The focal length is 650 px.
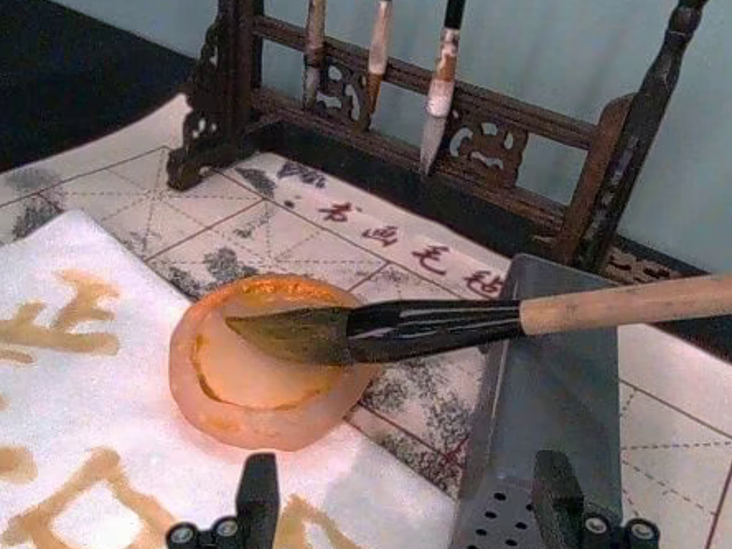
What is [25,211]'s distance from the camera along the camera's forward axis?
39.3 centimetres

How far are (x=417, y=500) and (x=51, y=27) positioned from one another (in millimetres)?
632

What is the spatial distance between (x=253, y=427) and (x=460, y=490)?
0.282 feet

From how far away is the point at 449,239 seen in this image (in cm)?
40.8

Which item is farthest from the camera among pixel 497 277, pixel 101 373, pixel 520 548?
pixel 497 277

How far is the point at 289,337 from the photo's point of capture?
28.5cm

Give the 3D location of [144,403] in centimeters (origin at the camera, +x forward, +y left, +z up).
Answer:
(28.4, 9.6, -5.6)

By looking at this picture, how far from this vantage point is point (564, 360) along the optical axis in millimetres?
239

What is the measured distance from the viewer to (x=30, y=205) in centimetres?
39.8

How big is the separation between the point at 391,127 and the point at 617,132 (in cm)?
25.2

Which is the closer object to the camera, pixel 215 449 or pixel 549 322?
pixel 549 322

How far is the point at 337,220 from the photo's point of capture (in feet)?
1.371

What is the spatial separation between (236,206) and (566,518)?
319 mm

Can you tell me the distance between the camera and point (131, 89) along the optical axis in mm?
557

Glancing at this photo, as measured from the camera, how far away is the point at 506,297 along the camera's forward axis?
0.927 ft

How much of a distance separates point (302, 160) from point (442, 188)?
4.09 inches

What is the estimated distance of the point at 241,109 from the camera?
429 millimetres

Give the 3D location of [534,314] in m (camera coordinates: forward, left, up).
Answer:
(0.232, -0.061, -0.014)

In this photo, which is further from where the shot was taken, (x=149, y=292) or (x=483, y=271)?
(x=483, y=271)

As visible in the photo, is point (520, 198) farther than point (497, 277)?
No

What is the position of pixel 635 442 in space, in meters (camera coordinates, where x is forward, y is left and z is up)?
(0.291, -0.122, -0.076)

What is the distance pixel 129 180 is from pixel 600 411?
33.7 centimetres

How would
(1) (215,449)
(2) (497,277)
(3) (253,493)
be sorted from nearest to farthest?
(3) (253,493)
(1) (215,449)
(2) (497,277)
